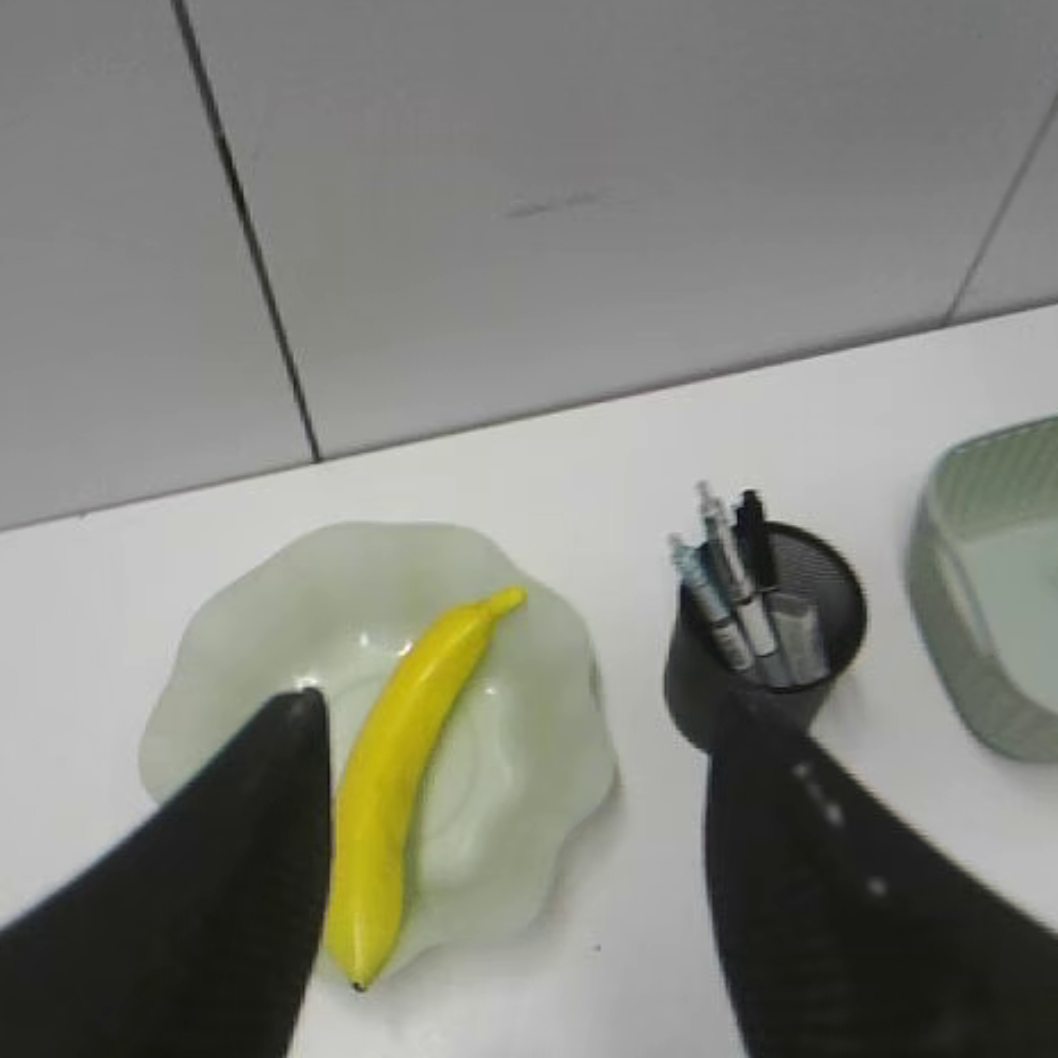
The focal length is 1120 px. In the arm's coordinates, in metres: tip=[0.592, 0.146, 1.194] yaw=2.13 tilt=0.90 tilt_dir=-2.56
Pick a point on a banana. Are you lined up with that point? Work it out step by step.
Banana: at (412, 765)
Where the gripper would land if lowered vertically: (532, 1055)
Error right in the picture ≈ -0.054 m
Error up in the picture ≈ 0.116 m
Picture right, in the arm's axes = (cos(yaw), sin(yaw)) = (cos(2.13), sin(2.13)) = (-0.531, 0.848)
Picture up, in the arm's axes = (-sin(yaw), cos(yaw)) = (-0.848, -0.531)
Move = error right * picture right + error up * picture up = -0.054 * (-0.531, 0.848) + 0.116 * (-0.848, -0.531) = (-0.070, -0.107) m
New position = tip + move = (0.592, 0.146) + (-0.070, -0.107) = (0.522, 0.039) m
Distance to move = sqrt((-0.070)^2 + (-0.107)^2) = 0.128 m
Lined up (within 0.02 m)? 0.128 >= 0.02, so no
